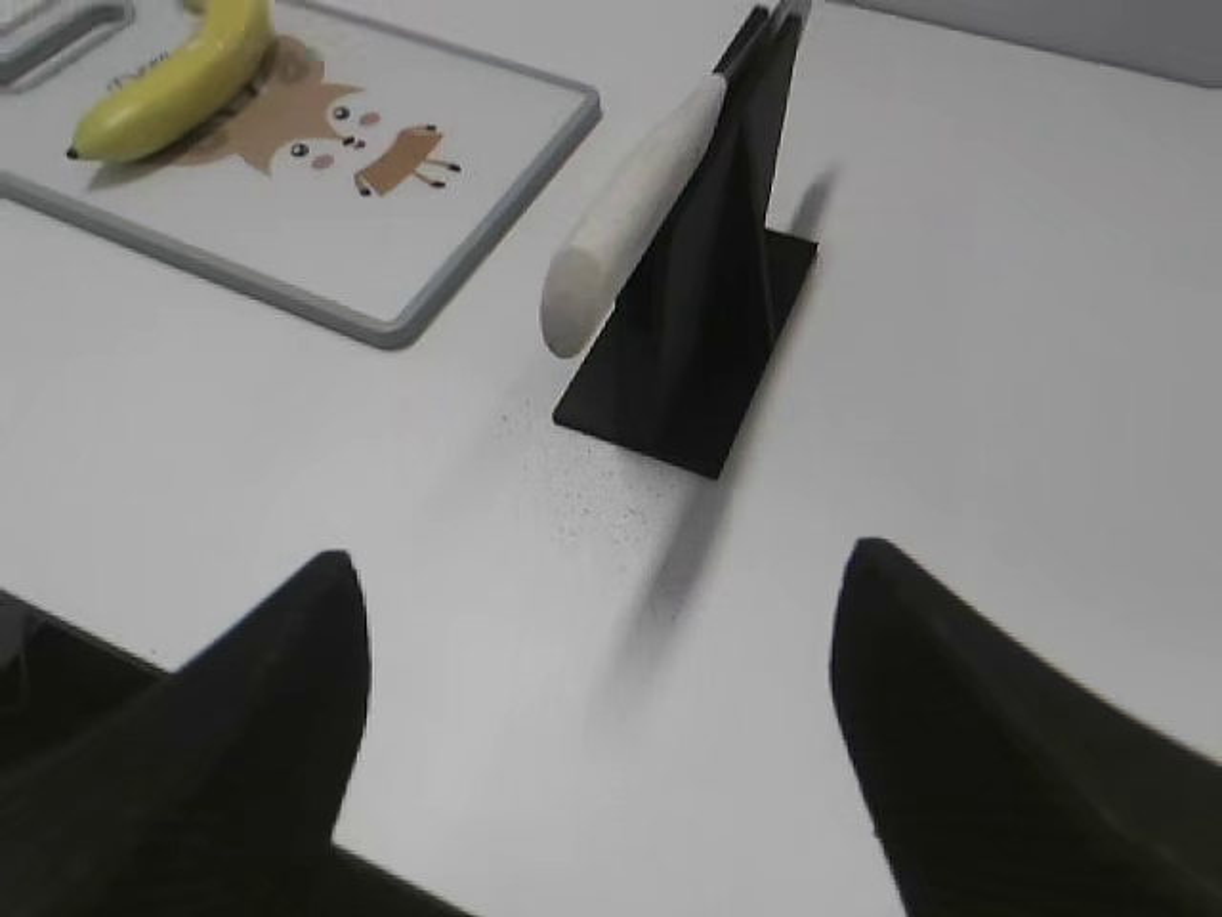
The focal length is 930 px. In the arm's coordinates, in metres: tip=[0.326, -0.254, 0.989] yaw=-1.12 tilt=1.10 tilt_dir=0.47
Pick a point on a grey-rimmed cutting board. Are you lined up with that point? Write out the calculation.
Grey-rimmed cutting board: at (411, 316)
Where the gripper would land if lowered straight down: below the image
Offset right in the image ≈ -0.090 m
Offset up in the image ≈ 0.260 m
Image right, in the arm's axes = (cos(yaw), sin(yaw)) = (cos(-1.12), sin(-1.12)) = (0.436, -0.900)
Image up, in the arm's axes = (-sin(yaw), cos(yaw)) = (0.900, 0.436)
Move = offset right · image right + offset up · image up = -0.090 · (0.436, -0.900) + 0.260 · (0.900, 0.436) = (0.195, 0.194) m
Target = tip + move = (0.326, -0.254) + (0.195, 0.194) = (0.521, -0.060) m
Length of the move = √(0.195² + 0.194²) = 0.275 m
Lined up (within 0.02 m)? 0.275 ≥ 0.02, so no
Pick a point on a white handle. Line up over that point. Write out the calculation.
White handle: at (621, 211)
Where the gripper would land if lowered straight down: below the image
Offset right in the image ≈ 0.007 m
Offset up in the image ≈ 0.163 m
Image right, in the arm's axes = (cos(yaw), sin(yaw)) = (cos(-1.12), sin(-1.12)) = (0.436, -0.900)
Image up, in the arm's axes = (-sin(yaw), cos(yaw)) = (0.900, 0.436)
Move = offset right · image right + offset up · image up = 0.007 · (0.436, -0.900) + 0.163 · (0.900, 0.436) = (0.150, 0.065) m
Target = tip + move = (0.326, -0.254) + (0.150, 0.065) = (0.476, -0.189) m
Length of the move = √(0.150² + 0.065²) = 0.163 m
Lined up before moving (within 0.02 m)? 0.163 ≥ 0.02, so no
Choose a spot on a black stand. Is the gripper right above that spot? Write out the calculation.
Black stand: at (697, 363)
Where the gripper would land if lowered straight down: below the image
Offset right in the image ≈ 0.042 m
Offset up in the image ≈ 0.225 m
Image right, in the arm's axes = (cos(yaw), sin(yaw)) = (cos(-1.12), sin(-1.12)) = (0.436, -0.900)
Image up, in the arm's axes = (-sin(yaw), cos(yaw)) = (0.900, 0.436)
Move = offset right · image right + offset up · image up = 0.042 · (0.436, -0.900) + 0.225 · (0.900, 0.436) = (0.221, 0.060) m
Target = tip + move = (0.326, -0.254) + (0.221, 0.060) = (0.547, -0.194) m
Length of the move = √(0.221² + 0.060²) = 0.229 m
Lined up (within 0.02 m)? 0.229 ≥ 0.02, so no
